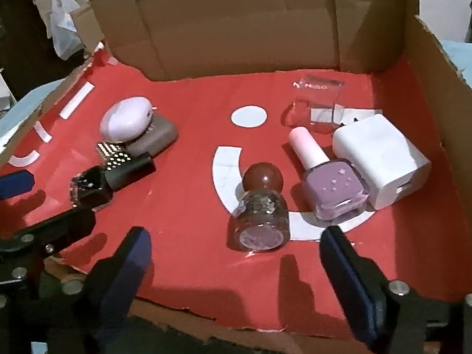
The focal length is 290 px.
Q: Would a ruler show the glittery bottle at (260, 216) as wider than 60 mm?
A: No
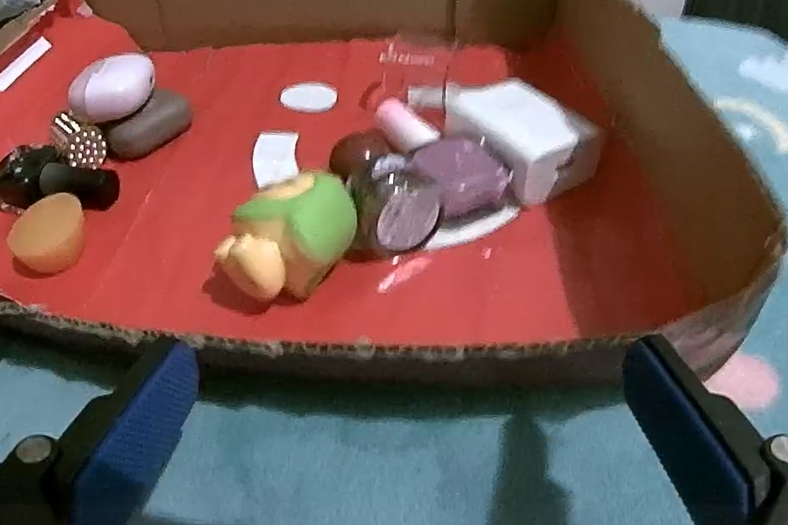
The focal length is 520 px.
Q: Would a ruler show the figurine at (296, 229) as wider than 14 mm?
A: Yes
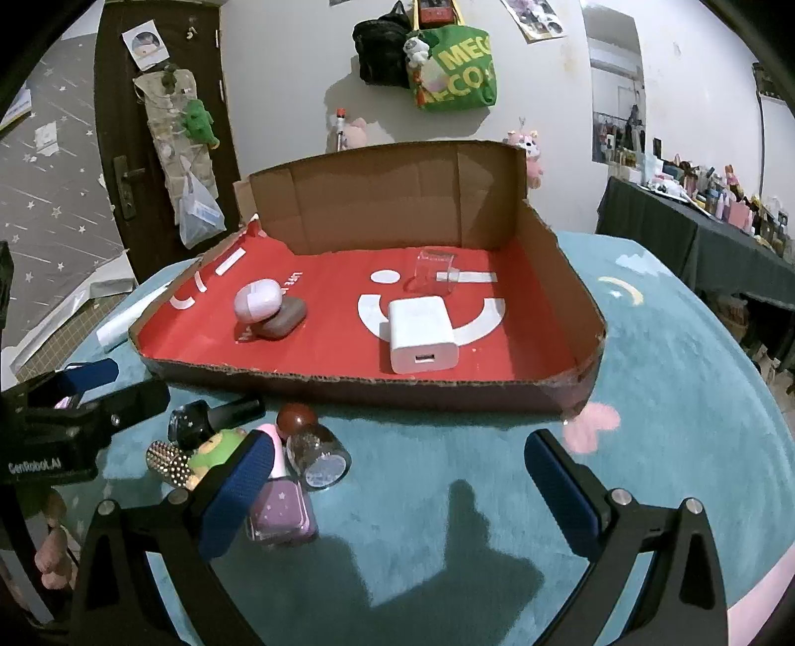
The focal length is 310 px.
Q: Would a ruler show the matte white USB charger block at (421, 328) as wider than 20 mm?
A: Yes
